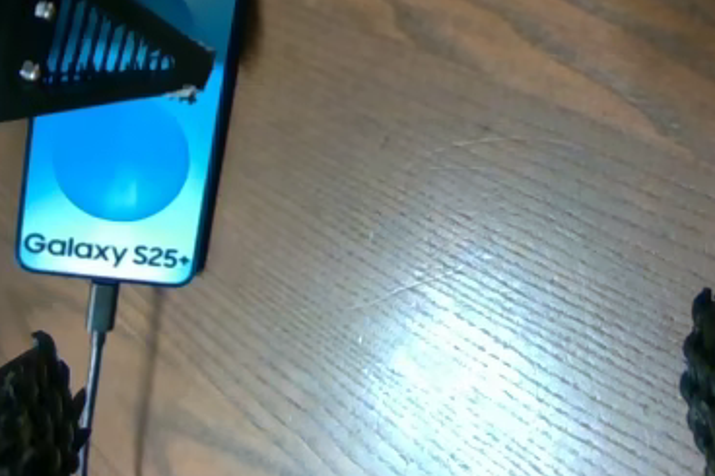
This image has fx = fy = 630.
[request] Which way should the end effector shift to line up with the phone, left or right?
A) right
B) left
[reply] B) left
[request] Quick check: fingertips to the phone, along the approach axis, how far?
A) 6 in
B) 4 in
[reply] A) 6 in
